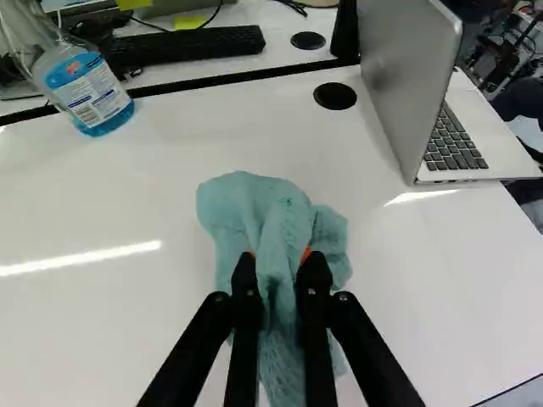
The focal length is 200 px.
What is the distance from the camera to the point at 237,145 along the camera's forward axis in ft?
1.179

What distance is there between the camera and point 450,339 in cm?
22.3

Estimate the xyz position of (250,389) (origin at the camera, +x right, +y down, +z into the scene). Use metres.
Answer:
(-0.011, 0.071, 0.080)

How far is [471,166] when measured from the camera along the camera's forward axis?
1.030 ft

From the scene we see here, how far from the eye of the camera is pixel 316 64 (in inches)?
18.34

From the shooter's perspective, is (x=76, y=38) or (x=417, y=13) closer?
(x=417, y=13)

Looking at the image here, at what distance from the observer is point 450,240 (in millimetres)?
275

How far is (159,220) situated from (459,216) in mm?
436

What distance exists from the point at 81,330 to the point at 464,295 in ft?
1.509

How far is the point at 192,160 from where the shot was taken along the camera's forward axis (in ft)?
1.131

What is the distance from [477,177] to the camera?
306mm

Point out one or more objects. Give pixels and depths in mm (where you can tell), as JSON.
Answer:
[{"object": "round black disc", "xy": [335, 96], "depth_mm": 415}, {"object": "black keyboard", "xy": [187, 48], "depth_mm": 453}, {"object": "green towel", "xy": [275, 212]}]

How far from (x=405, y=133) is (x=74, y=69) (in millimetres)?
493

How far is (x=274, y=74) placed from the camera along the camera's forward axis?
0.455 meters

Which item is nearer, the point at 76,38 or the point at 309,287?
the point at 309,287

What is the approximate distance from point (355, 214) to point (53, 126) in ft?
1.939

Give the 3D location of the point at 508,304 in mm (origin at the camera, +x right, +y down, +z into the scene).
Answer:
(280, 114, 236)

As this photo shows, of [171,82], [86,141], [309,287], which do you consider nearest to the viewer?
[309,287]
